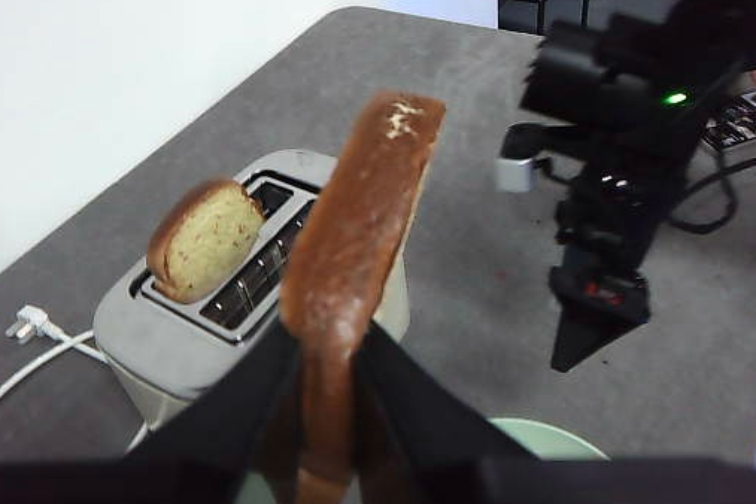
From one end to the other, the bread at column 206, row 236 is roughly 0.100 metres.
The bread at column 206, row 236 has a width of 0.067 metres.
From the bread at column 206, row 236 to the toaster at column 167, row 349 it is 0.094 metres.
